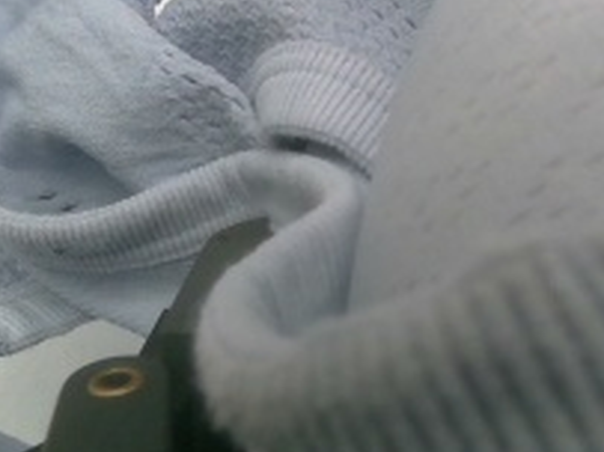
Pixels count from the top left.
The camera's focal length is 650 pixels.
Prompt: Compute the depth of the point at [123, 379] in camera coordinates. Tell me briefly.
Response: Close to 3.3 in.

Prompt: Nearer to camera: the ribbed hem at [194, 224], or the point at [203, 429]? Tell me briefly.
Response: Closer: the point at [203, 429]

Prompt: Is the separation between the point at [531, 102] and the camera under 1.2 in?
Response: Nope

